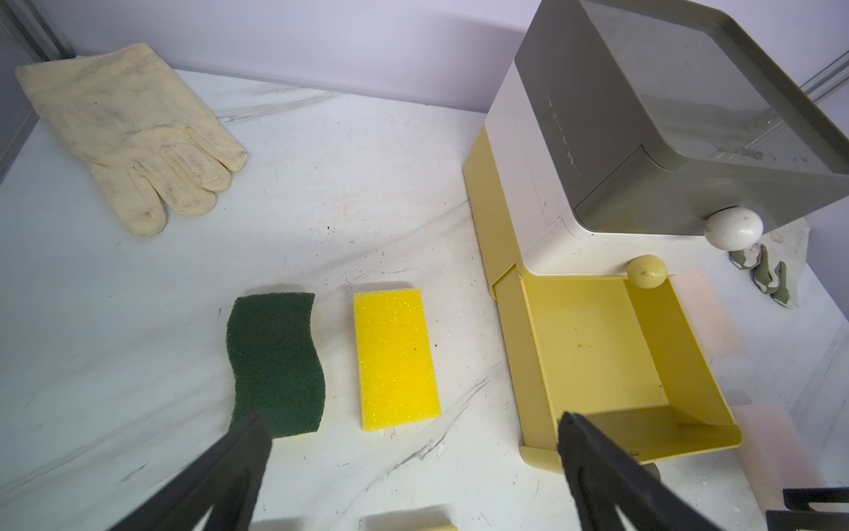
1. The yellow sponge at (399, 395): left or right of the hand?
Left.
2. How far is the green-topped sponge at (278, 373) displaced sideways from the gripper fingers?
Left by 114 millimeters.
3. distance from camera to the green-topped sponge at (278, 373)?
245 millimeters.
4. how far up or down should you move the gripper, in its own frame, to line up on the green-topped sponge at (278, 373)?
Down by 100 millimeters.
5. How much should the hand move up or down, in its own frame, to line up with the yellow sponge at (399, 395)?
Down by 128 millimeters.
